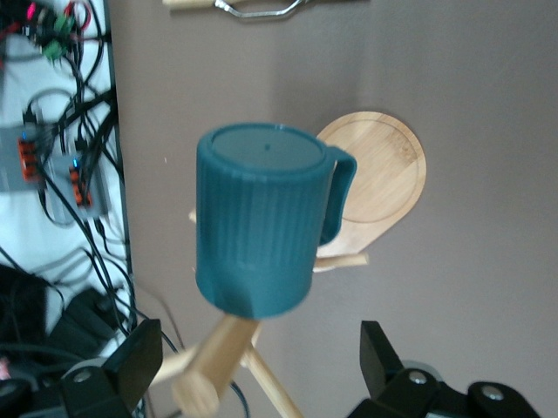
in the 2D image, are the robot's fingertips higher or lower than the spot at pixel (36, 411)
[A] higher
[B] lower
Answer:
A
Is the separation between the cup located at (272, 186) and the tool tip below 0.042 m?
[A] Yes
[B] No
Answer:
B
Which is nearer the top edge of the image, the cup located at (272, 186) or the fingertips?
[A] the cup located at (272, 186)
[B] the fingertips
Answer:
A
